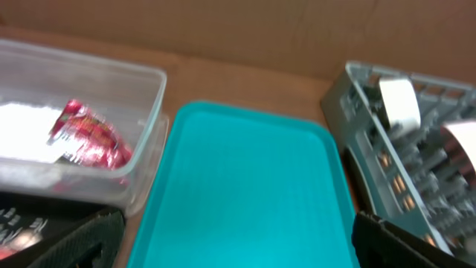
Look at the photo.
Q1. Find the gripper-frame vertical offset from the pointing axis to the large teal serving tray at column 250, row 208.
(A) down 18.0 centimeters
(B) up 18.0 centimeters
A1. A

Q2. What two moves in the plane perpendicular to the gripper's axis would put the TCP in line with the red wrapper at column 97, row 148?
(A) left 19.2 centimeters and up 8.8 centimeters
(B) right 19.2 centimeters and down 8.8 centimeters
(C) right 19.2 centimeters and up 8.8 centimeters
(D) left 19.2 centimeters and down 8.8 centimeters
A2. D

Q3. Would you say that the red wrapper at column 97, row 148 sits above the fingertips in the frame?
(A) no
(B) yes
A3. B

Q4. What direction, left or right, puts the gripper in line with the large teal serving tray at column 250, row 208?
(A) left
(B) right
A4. B

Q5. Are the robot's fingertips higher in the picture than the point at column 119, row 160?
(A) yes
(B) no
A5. B

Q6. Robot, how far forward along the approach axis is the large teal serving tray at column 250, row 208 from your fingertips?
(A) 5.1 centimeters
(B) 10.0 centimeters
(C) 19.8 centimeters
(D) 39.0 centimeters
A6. C

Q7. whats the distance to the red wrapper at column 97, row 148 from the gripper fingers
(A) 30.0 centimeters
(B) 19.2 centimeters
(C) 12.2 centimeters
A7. A

